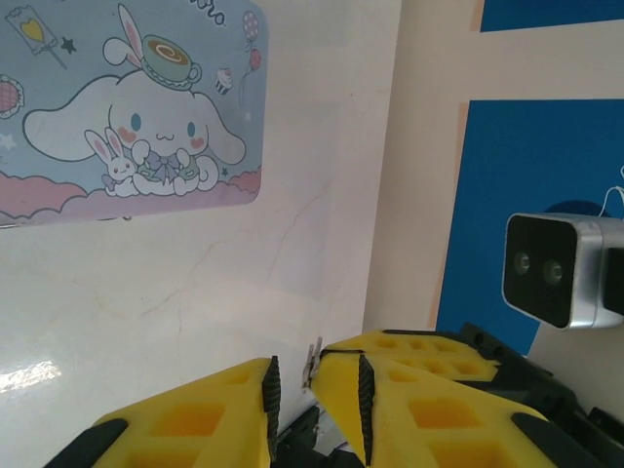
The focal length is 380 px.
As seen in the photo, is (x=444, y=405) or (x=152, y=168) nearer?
(x=444, y=405)

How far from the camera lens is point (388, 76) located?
65.1 centimetres

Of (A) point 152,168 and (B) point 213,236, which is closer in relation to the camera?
(A) point 152,168

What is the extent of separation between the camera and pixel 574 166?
23.21 inches

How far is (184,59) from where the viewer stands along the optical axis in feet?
0.667

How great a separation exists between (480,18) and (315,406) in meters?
0.691

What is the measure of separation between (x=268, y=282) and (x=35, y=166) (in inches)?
11.90

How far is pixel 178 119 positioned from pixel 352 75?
0.388 m

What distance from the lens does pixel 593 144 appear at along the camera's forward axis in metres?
0.576

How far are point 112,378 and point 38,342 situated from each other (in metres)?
0.066

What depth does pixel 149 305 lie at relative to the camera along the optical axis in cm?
29.9

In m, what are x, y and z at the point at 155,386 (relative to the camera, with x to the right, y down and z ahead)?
(-0.131, 0.129, 0.317)

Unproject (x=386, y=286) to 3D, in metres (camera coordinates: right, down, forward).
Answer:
(0.145, 0.107, 0.757)

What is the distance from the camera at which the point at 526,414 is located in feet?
0.205

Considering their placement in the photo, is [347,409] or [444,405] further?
[347,409]

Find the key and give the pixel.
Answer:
(314, 360)

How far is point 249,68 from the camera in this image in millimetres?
247

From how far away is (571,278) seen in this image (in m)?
0.136
